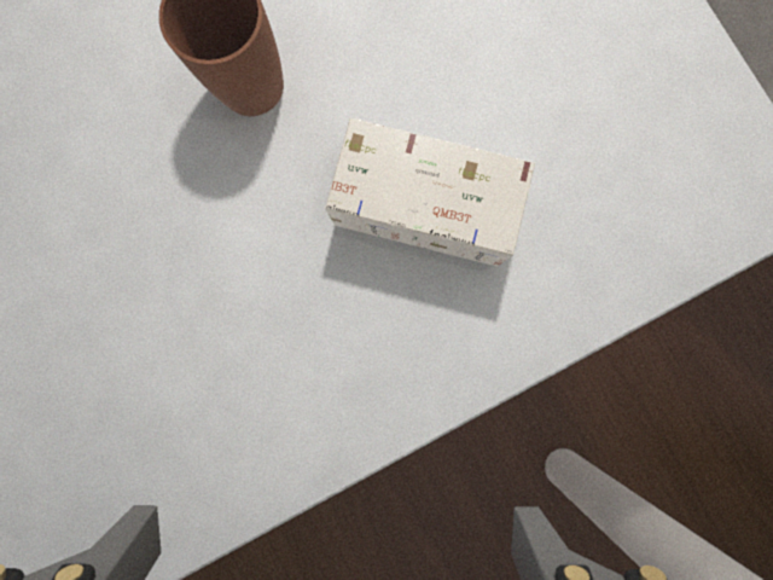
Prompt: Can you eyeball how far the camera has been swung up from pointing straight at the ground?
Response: 5°

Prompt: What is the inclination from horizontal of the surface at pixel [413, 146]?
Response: 0°

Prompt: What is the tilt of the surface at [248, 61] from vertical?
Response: 1°

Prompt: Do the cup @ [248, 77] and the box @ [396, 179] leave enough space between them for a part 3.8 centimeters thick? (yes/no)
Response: yes

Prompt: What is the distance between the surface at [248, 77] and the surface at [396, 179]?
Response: 11.5 centimeters

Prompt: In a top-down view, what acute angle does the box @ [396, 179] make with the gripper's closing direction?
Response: 14°

